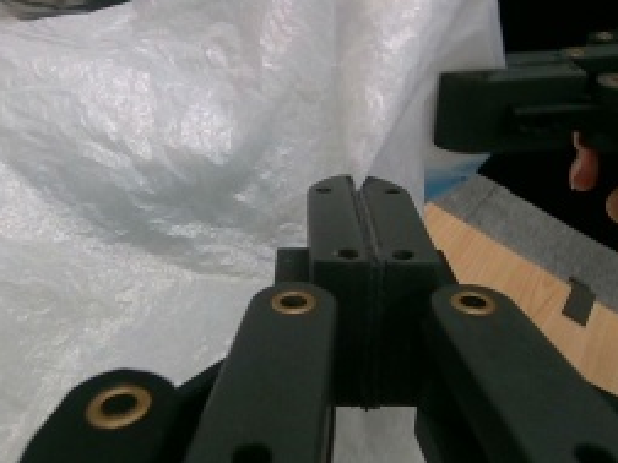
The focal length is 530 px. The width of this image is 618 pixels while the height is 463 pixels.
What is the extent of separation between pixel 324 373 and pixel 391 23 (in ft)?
0.34

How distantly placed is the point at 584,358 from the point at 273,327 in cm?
38.2

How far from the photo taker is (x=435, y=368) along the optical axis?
7.9 cm

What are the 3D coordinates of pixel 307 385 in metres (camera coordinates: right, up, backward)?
(0.000, -0.018, -0.060)

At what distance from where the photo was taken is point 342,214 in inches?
4.12

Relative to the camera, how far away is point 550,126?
0.15 meters

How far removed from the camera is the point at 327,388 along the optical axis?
0.200ft

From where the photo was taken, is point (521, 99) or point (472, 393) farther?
point (521, 99)

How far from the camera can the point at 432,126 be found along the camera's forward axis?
16.2cm

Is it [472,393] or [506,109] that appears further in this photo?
[506,109]

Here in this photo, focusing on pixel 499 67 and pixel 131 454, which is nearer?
pixel 131 454

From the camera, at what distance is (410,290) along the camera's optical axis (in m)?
0.09

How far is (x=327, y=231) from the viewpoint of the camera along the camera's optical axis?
0.322ft

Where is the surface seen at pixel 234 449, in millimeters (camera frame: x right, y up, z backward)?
(-7, -21, -52)

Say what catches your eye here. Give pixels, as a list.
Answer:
- white bag [50,150]

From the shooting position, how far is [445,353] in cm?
7.1

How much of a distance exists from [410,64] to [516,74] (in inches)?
1.45
